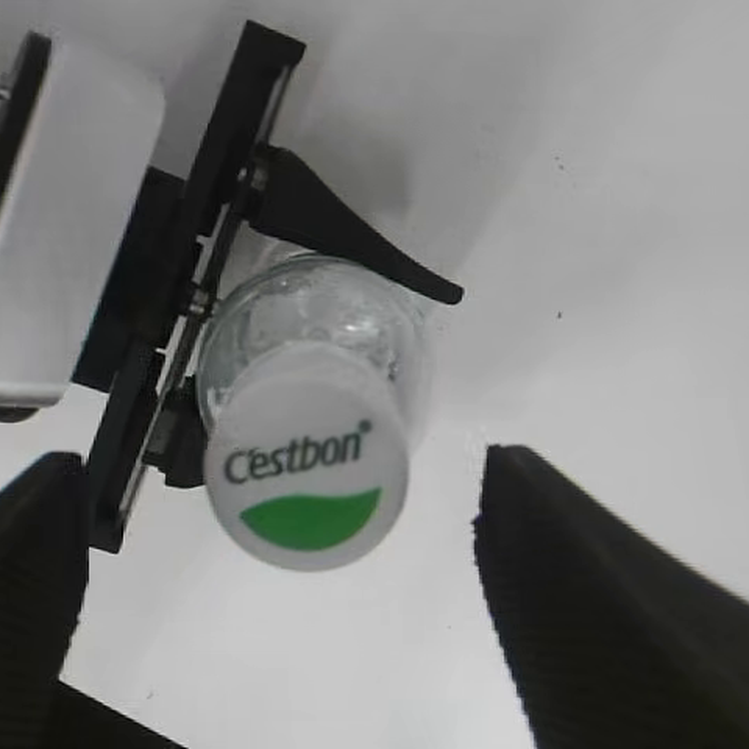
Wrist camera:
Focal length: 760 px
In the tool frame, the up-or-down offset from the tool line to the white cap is 1.2 centimeters up.
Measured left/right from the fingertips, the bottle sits 0.4 centimeters to the right.
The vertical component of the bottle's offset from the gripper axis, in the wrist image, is 2.1 centimeters up.
